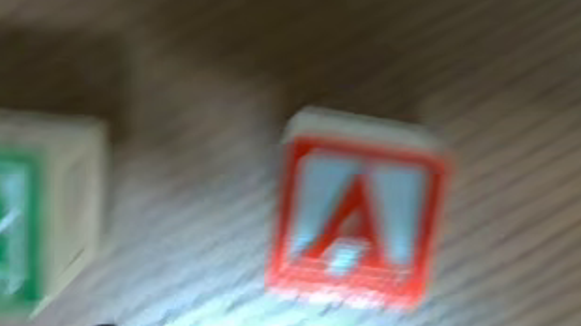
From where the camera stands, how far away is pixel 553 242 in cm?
14.0

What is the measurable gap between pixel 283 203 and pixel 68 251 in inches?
1.78

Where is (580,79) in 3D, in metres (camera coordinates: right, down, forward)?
(0.067, -0.019, 0.132)

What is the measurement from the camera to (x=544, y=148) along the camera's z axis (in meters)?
0.14

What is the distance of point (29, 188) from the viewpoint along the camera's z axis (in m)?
0.11

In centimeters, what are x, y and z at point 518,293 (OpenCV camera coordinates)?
(5.6, 3.2, 14.3)

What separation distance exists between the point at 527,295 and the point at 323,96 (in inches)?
2.75

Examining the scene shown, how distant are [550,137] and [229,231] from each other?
7.7 cm

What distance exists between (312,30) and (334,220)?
45mm

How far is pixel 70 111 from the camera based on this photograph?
139 mm

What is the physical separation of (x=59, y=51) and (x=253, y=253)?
6.1 centimetres

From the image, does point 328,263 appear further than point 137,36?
No

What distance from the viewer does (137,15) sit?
13.4 centimetres

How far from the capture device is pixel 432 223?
110mm

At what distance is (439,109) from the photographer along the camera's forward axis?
13.5 cm

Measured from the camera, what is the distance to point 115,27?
0.14 metres

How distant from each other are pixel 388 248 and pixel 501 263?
0.05 metres

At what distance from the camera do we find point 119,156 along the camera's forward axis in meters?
0.14

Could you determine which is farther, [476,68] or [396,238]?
[476,68]

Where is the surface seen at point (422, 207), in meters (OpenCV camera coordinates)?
(0.024, 0.008, 0.109)

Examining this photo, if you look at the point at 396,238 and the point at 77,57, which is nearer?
the point at 396,238
